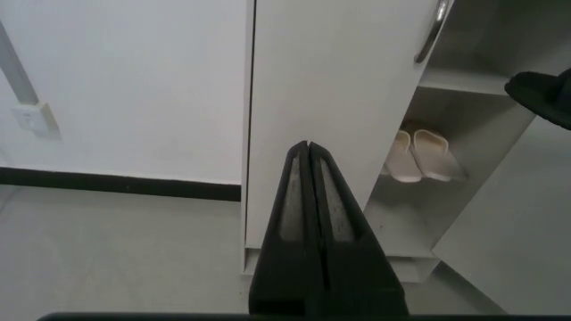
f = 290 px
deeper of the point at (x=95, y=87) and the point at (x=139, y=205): the point at (x=139, y=205)
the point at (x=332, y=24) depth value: 22.9 cm
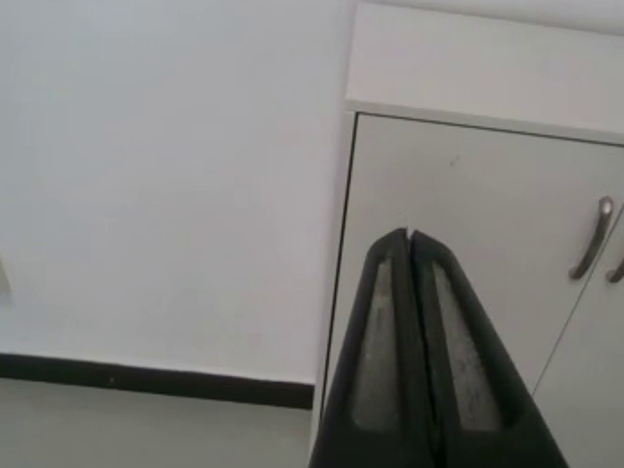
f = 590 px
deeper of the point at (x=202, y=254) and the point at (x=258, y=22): the point at (x=202, y=254)
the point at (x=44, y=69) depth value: 49.9 cm
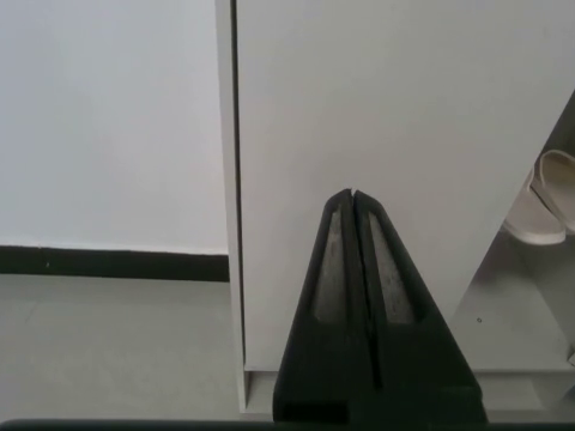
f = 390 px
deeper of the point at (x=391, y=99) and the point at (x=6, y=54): the point at (x=6, y=54)
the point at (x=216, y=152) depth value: 38.8 cm
